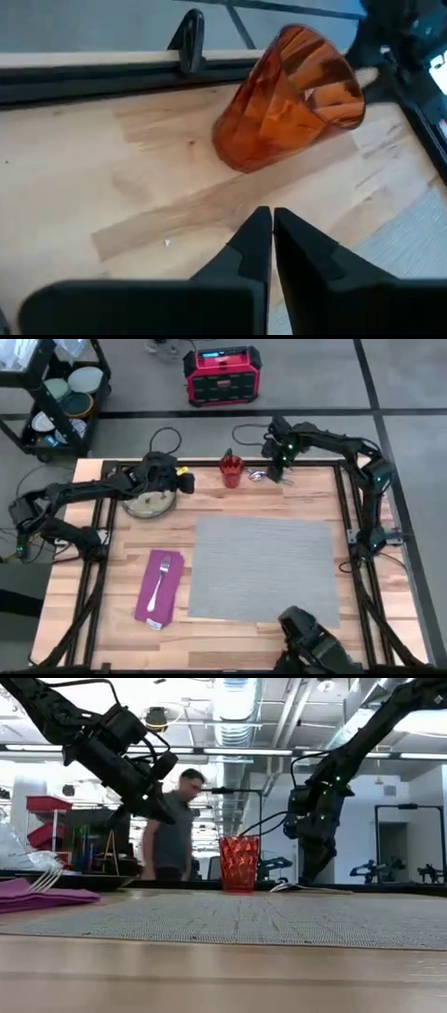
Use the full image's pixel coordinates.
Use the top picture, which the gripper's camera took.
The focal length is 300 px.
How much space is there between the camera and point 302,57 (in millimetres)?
254

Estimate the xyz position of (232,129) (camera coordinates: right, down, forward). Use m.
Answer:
(0.008, -0.033, 0.262)

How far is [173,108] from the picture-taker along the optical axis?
0.916 feet

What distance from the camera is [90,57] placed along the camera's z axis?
251 millimetres

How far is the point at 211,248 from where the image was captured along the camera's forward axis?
0.800 ft

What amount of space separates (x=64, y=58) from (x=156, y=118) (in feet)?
0.26

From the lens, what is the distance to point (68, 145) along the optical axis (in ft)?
0.73

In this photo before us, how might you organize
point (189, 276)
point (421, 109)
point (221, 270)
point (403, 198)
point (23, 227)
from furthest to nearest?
1. point (403, 198)
2. point (421, 109)
3. point (189, 276)
4. point (23, 227)
5. point (221, 270)

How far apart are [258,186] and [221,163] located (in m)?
0.04

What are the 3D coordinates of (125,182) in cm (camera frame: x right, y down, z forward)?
(-7.2, 1.1, 23.1)

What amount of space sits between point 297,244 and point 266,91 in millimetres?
165

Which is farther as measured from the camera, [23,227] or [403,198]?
[403,198]

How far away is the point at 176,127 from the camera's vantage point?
272 millimetres

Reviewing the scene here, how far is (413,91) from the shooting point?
27.4 centimetres

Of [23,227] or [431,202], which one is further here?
[431,202]

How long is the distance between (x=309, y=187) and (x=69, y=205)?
9.17 inches

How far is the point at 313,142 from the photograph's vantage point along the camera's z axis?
9.40 inches
